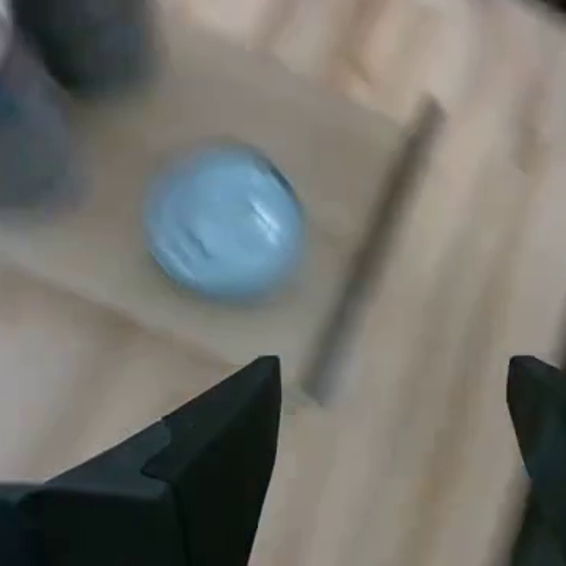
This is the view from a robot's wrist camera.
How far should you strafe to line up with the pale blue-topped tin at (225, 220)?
Left by 3.0 inches.

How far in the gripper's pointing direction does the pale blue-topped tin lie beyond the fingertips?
Approx. 6.7 inches.

